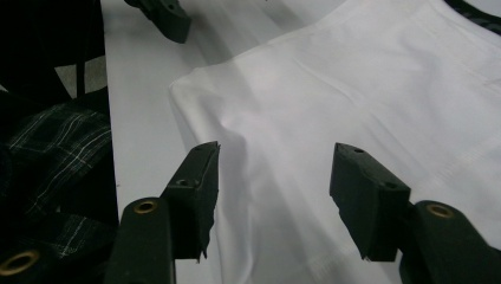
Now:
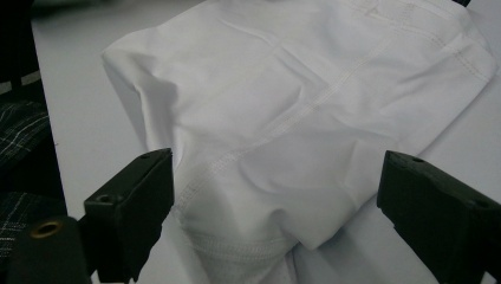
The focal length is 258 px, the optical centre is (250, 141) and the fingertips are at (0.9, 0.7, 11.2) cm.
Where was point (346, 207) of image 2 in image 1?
out of view
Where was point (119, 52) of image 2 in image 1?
[188, 90]
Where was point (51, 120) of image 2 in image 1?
[114, 154]
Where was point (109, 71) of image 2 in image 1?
[175, 107]
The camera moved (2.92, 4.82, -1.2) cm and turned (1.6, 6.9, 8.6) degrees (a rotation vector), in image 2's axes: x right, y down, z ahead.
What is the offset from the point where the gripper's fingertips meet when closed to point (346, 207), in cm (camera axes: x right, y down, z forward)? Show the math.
In image 1: out of view, so can't triangulate
Estimated depth ≈ 11.8 cm
Right of the camera = (x − centre x) × depth ÷ focal length = (346 − 250) × 11.8 ÷ 258 = 4.4 cm
Down from the camera = (y − centre y) × depth ÷ focal length = (207 − 141) × 11.8 ÷ 258 = 3.0 cm
From the fingertips = (right, down, depth) − fingertips = (4.4, 3.0, 11.8) − (0.9, 0.7, 11.2) = (3.5, 2.3, 0.6) cm
Is that point where the fingertips would close? no
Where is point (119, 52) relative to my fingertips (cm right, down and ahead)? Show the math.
In image 1: (188, 90)
Lens distortion: small
With the camera's turn undone = (188, 90) rotated by (-1.6, -6.9, -8.6) degrees = (148, 108)
Shift in y = 108 − 52 = 56 px
Pixels from centre = 108 − 141 = -33 px
Depth = (focal length × move down − pixels from centre × move ahead) ÷ shift = (258 × 4.82 − (-33) × (-1.2)) ÷ 56 = (1243.56 − 39.6) ÷ 56 = 1203.96 ÷ 56 = 21.5 cm
Right of the camera = (x − centre x) × depth ÷ focal length = (119 − 250) × 21.5 ÷ 258 = -10.9 cm
Down from the camera = (y − centre y) × depth ÷ focal length = (52 − 141) × 21.5 ÷ 258 = -7.4 cm
From the fingertips = (right, down, depth) − fingertips = (-10.9, -7.4, 21.5) − (0.9, 0.7, 11.2) = (-11.8, -8.1, 10.3) cm
Is that point where the fingertips would close? no
